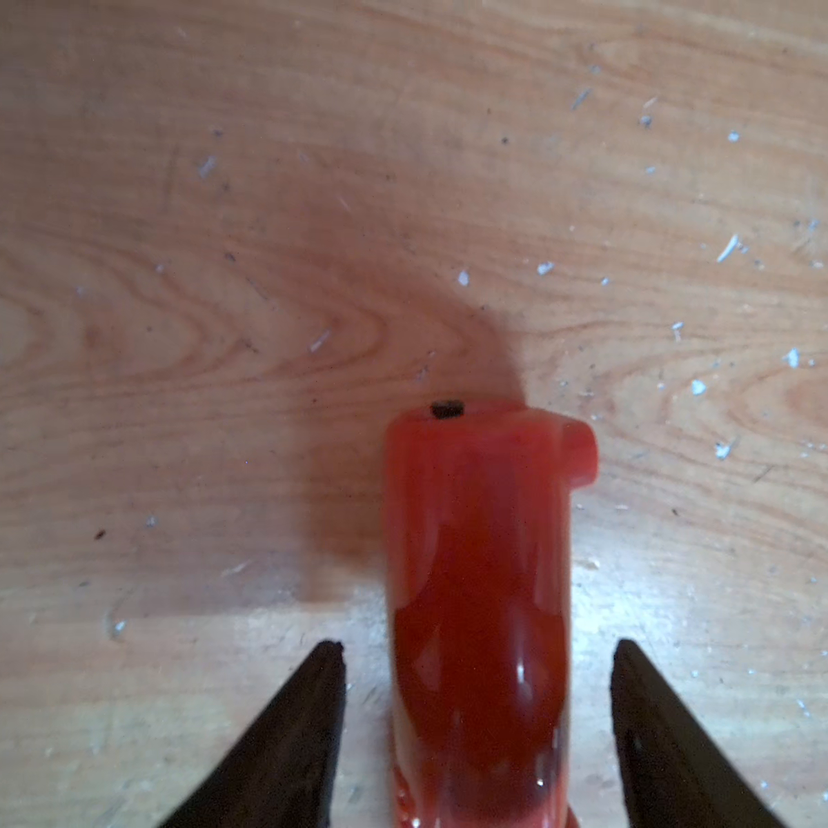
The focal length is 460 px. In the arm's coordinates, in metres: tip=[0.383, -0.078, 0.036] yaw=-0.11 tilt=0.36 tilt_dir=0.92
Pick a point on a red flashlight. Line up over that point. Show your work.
Red flashlight: pixel (477, 574)
Where the gripper would land: (474, 662)
Offset right in the image ~ -0.003 m
Offset up in the image ~ 0.027 m
Image right, in the arm's axes = (cos(yaw), sin(yaw)) = (cos(-0.11), sin(-0.11)) = (0.994, -0.110)
Image up, in the arm's axes = (-sin(yaw), cos(yaw)) = (0.110, 0.994)
Move = offset right * image right + offset up * image up = -0.003 * (0.994, -0.110) + 0.027 * (0.110, 0.994) = (0.000, 0.027) m
New position = tip + move = (0.383, -0.078) + (0.000, 0.027) = (0.383, -0.051) m
Distance to move = sqrt(0.000**2 + 0.027**2) = 0.027 m
Lined up before moving (within 0.02 m)? 0.027 >= 0.02, so no
